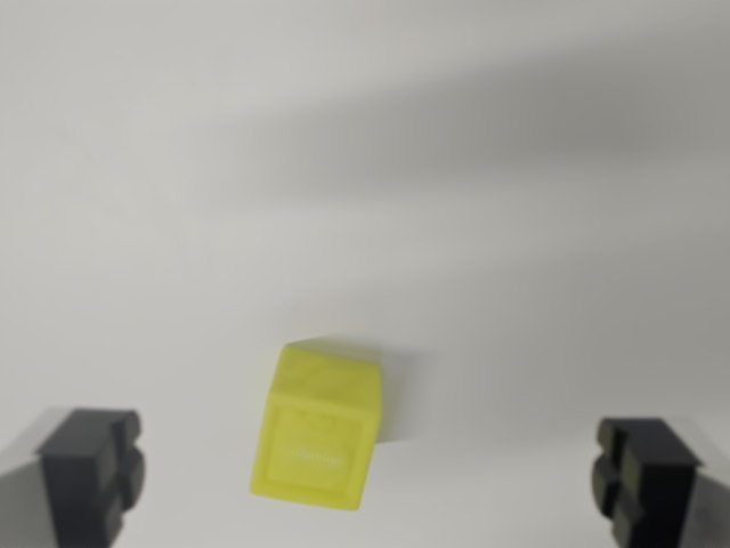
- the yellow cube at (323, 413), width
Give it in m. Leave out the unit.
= 0.06
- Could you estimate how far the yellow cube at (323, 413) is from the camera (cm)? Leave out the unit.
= 27
